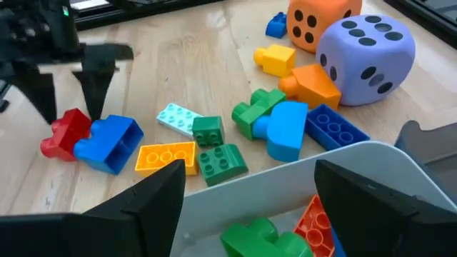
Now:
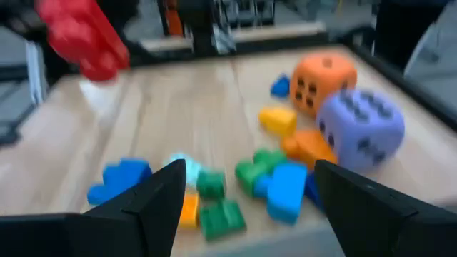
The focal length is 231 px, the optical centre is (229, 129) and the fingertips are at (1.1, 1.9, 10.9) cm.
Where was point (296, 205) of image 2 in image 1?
[297, 142]
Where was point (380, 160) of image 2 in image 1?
[387, 91]
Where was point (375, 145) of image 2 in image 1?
[381, 75]
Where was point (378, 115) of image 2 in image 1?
[385, 38]
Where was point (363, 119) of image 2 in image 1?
[369, 45]
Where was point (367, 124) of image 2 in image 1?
[373, 50]
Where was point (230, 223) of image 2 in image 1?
[231, 167]
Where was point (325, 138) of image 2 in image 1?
[326, 73]
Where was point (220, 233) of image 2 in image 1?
[221, 177]
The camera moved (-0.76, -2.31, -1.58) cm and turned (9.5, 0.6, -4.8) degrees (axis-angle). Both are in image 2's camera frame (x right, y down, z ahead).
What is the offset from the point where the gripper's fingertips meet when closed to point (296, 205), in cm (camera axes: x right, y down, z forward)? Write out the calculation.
Same point in image 1: (297, 142)
Lens distortion: small
Without the rotation = (297, 142) rotated by (-9.5, -0.6, 4.8) degrees = (293, 187)
Parallax in y = 187 - 205 = -18 px
Pixels from centre = 187 - 129 = 58 px
Depth = (focal length * move down - pixels from centre * move ahead) / parallax = (231 * (-2.31) - 58 * (-1.58)) / (-18) = (-533.61 - (-91.64)) / (-18) = -441.97 / (-18) = 24.6 cm
Right of the camera = (x - centre x) * depth / focal length = (296 - 229) * 24.6 / 231 = 7.1 cm
Down from the camera = (y - centre y) * depth / focal length = (205 - 129) * 24.6 / 231 = 8.1 cm
Offset = (right, down, depth) - fingertips = (7.1, 8.1, 24.6) - (1.1, 1.9, 10.9) = (6.0, 6.2, 13.7) cm
Between the fingers? no
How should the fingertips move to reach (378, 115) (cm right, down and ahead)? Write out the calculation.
Same point in image 1: (385, 38)
Lens distortion: small
Without the rotation = (385, 38) rotated by (-9.5, -0.6, 4.8) degrees = (380, 93)
Parallax in y = 93 - 115 = -22 px
Pixels from centre = 93 - 129 = -36 px
Depth = (focal length * move down - pixels from centre * move ahead) / parallax = (231 * (-2.31) - (-36) * (-1.58)) / (-22) = (-533.61 - 56.88) / (-22) = -590.49 / (-22) = 26.8 cm
Right of the camera ~ 17.4 cm
Down from the camera ~ -1.7 cm
Offset = (right, down, depth) - fingertips = (17.4, -1.7, 26.8) - (1.1, 1.9, 10.9) = (16.3, -3.6, 15.9) cm
Between the fingers? no
